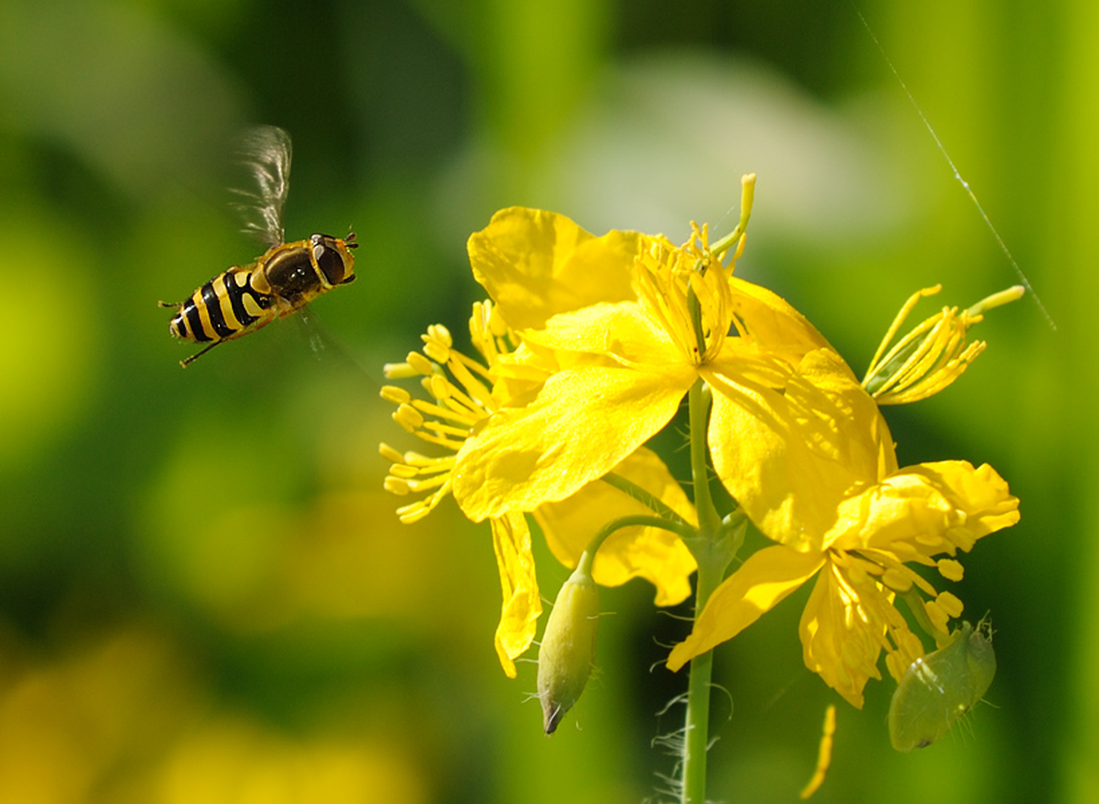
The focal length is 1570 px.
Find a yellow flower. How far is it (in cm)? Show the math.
Position in the image: (614, 350)
Edge pixels: (456, 460), (740, 280)
Size in the image = sqrt((740 - 456)^2 + (460 - 280)^2) = 336 px
Actual size ≈ 1.5 cm
Depth = focal length * actual size / size in the image = 1570 * 1.5 / 336 = 7.0 cm
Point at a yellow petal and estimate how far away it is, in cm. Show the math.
Position in the image: (563, 436)
Edge pixels: (456, 495), (692, 371)
Size in the image = sqrt((692 - 456)^2 + (495 - 371)^2) = 267 px
Actual size ≈ 1.1 cm
Depth = focal length * actual size / size in the image = 1570 * 1.1 / 267 = 6.5 cm
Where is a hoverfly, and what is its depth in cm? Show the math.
Position in the image: (272, 268)
Edge pixels: (184, 367), (288, 134)
Size in the image = sqrt((288 - 184)^2 + (367 - 134)^2) = 255 px
Actual size ≈ 1.5 cm
Depth = focal length * actual size / size in the image = 1570 * 1.5 / 255 = 9.2 cm
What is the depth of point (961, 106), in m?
0.107
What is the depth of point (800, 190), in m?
0.104
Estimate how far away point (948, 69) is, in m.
0.108
